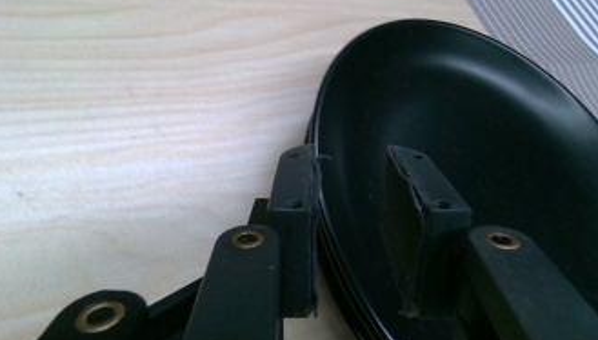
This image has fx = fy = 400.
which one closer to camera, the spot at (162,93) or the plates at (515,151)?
spot at (162,93)
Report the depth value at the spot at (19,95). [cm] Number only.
17.3
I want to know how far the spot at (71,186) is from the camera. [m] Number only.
0.164
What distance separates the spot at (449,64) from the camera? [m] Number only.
0.231
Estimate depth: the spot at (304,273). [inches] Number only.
3.1
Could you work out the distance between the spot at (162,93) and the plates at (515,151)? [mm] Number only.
200
